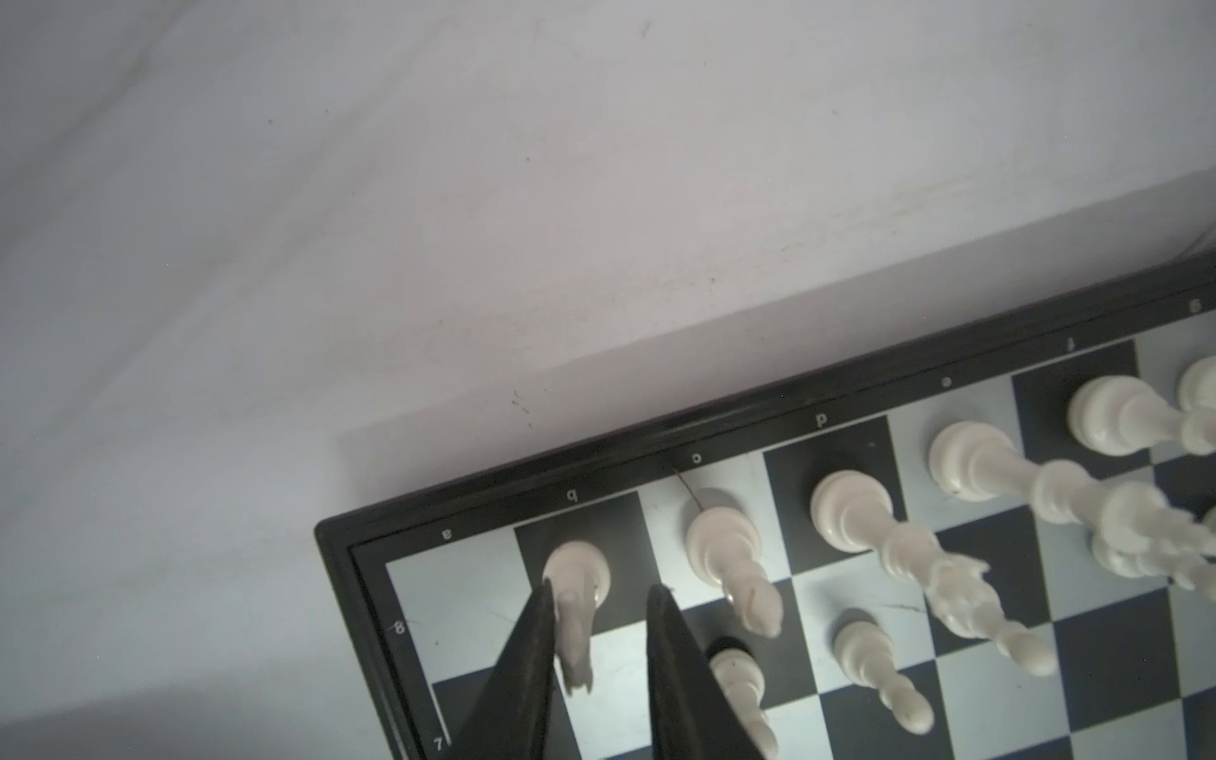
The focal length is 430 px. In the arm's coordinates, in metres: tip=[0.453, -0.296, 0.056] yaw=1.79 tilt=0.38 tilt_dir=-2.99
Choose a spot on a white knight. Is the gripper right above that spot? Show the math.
White knight: pixel (578, 575)
Spot straight below the gripper: (599, 616)
Offset right in the picture ≈ -0.005 m
Offset up in the picture ≈ 0.000 m
Picture right, in the arm's axes = (cos(yaw), sin(yaw)) = (cos(1.79), sin(1.79)) = (-0.217, 0.976)
Picture up, in the arm's axes = (-sin(yaw), cos(yaw)) = (-0.976, -0.217)
Move = offset right * picture right + offset up * picture up = -0.005 * (-0.217, 0.976) + 0.000 * (-0.976, -0.217) = (0.001, -0.005) m
New position = tip + move = (0.453, -0.296) + (0.001, -0.005) = (0.454, -0.301) m
Length of the move = sqrt(0.001^2 + (-0.005)^2) = 0.005 m
Lined up (within 0.02 m)? 0.005 < 0.02, so yes
